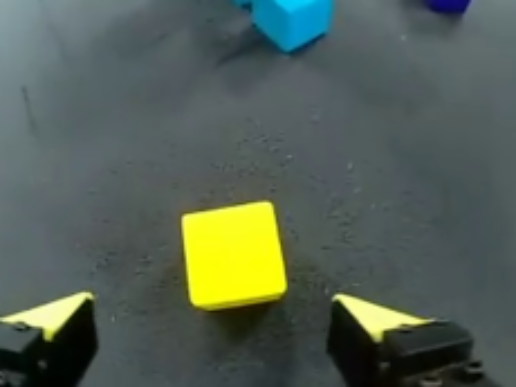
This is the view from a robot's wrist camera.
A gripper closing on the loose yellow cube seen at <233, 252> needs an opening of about 0.031 meters.
